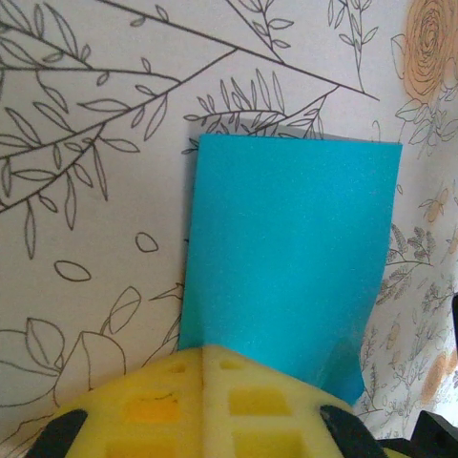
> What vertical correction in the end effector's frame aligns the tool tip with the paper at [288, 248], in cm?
Shift 2.0 centimetres up.
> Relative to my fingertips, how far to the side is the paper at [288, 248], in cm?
Maybe 2.5 centimetres right.
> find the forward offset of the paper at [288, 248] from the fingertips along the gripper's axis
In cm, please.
The paper at [288, 248]: 2.5 centimetres.
